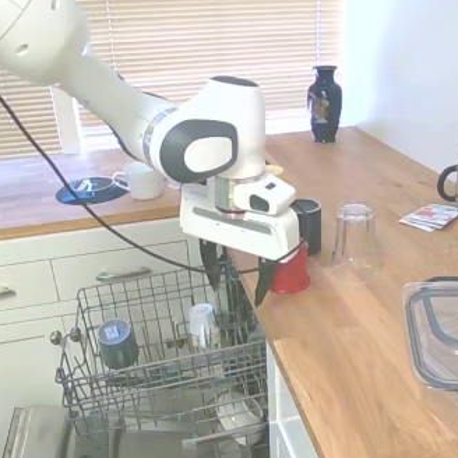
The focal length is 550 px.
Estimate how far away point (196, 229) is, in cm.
86.2
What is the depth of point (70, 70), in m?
0.592
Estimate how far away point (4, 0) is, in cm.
50.6
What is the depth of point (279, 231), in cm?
76.8
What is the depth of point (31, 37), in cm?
53.1
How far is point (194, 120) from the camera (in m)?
0.685
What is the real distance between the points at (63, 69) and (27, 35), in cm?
5.5
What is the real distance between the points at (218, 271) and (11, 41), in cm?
48.9
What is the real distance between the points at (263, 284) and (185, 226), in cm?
15.6
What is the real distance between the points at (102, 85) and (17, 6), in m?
0.202
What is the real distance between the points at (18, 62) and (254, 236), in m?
0.397
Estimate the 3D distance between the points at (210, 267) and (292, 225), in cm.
17.7
